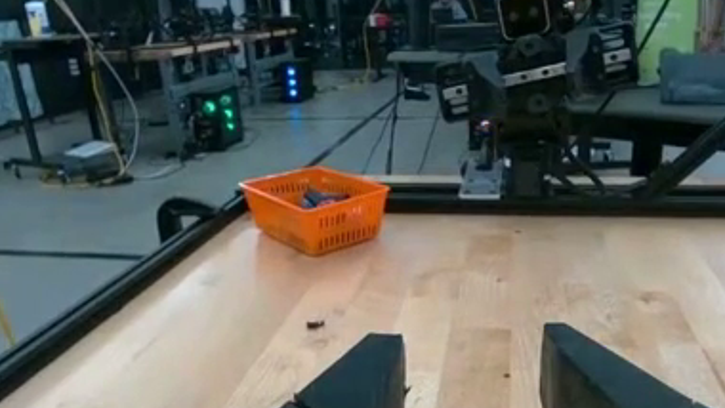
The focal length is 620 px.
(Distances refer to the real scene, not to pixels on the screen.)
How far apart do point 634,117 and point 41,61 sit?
452.0 cm

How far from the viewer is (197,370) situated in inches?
18.00

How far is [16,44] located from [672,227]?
455.2 cm

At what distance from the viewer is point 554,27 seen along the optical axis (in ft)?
1.854

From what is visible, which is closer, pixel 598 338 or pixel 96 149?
pixel 598 338

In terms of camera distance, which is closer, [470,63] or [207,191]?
[470,63]

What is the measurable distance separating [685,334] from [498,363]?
0.149 metres

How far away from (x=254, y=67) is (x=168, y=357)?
4844 mm

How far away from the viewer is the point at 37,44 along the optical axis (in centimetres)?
426.8

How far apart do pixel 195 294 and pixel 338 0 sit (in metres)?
4.930

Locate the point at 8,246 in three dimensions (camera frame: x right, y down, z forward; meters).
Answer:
(-1.746, 0.217, 3.189)

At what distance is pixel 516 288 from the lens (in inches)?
21.45

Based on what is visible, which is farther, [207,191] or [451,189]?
[207,191]

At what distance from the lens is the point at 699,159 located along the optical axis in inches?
26.23

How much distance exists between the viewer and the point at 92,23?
4318mm

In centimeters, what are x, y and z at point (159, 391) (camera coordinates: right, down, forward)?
(-14.0, 13.1, 43.4)

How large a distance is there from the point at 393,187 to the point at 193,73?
4524 millimetres

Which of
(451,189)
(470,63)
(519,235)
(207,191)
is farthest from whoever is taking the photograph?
(207,191)

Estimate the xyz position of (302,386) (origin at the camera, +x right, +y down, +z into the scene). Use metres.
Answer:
(-0.041, 0.126, 0.426)

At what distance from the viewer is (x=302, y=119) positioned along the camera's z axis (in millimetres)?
5143

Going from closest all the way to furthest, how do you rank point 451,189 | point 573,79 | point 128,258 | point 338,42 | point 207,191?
1. point 573,79
2. point 451,189
3. point 128,258
4. point 207,191
5. point 338,42

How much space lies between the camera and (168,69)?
4.618 m

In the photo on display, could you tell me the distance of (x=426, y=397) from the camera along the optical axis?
0.401 m
